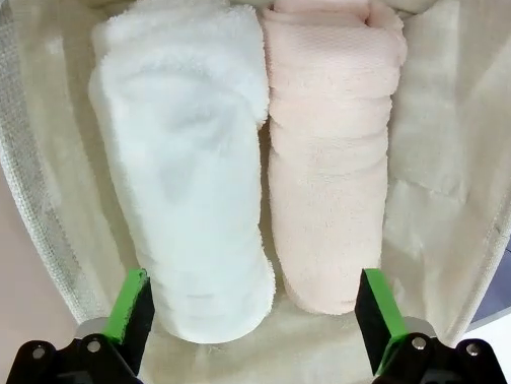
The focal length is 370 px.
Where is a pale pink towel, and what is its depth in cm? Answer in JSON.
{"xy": [336, 49], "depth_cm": 15.0}
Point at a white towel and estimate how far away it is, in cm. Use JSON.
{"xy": [178, 84], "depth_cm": 13.6}
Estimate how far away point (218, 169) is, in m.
0.162
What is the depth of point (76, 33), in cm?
14.7
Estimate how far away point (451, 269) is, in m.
0.220
